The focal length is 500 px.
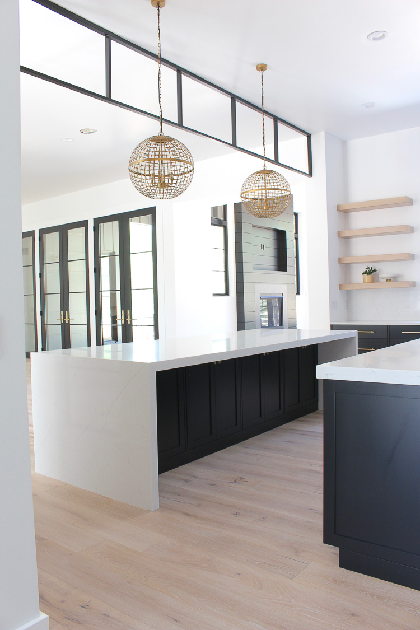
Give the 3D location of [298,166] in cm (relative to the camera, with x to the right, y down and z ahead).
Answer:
(105, -177, 599)

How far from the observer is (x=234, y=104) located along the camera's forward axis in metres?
4.79

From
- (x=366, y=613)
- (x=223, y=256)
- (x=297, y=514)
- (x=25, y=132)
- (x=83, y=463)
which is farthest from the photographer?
(x=223, y=256)

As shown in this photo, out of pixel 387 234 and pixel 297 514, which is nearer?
pixel 297 514

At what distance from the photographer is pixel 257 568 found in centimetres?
204

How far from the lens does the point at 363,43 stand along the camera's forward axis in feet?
12.7

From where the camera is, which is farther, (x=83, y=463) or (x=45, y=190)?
(x=45, y=190)

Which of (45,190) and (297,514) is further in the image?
(45,190)

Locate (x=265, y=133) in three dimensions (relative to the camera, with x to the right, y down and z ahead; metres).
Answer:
(0.63, -2.07, 5.73)

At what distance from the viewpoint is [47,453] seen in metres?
3.23

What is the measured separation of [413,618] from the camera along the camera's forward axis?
168cm

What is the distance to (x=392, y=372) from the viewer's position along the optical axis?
6.15ft

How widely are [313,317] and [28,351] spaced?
614cm

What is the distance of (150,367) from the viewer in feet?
8.59

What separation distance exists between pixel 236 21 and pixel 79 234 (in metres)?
5.51

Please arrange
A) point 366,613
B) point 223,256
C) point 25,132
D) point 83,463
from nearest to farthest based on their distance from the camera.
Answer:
point 366,613 → point 83,463 → point 25,132 → point 223,256

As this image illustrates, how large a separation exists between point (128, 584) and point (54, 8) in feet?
11.1

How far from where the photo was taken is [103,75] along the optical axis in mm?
4254

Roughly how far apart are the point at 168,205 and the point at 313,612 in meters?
6.04

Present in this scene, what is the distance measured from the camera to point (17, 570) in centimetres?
153

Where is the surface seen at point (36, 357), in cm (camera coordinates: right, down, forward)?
(-112, 27, 326)

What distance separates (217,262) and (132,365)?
5991mm

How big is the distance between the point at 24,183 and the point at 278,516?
21.9 feet
